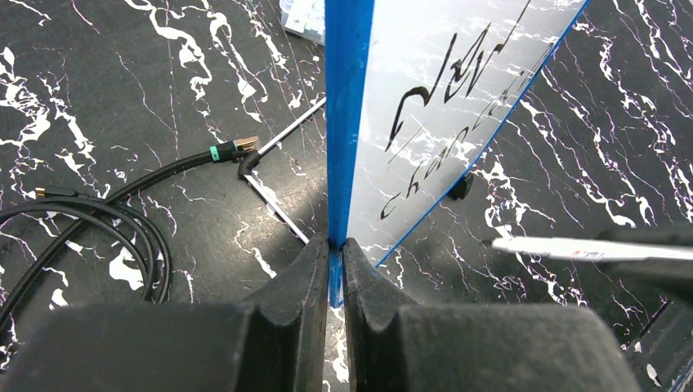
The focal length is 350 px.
Q: For the spot at pixel (399, 297) and the spot at pixel (221, 159), which is farther from the camera?
A: the spot at pixel (221, 159)
Q: How far back from the lens is the spot at pixel (491, 175)?
A: 38.5 centimeters
Q: Next: the spot at pixel (584, 48) or the spot at pixel (69, 168), which is closer to the camera?
A: the spot at pixel (69, 168)
Q: Along the viewing direction, how far away is the spot at pixel (381, 211)?
A: 15.8 centimeters
Q: Give me the range from the camera to the spot at pixel (185, 190).
A: 30.4 centimeters
Q: Between the spot at pixel (221, 159) and the spot at pixel (491, 175), what's the distance?
A: 28.0 centimeters
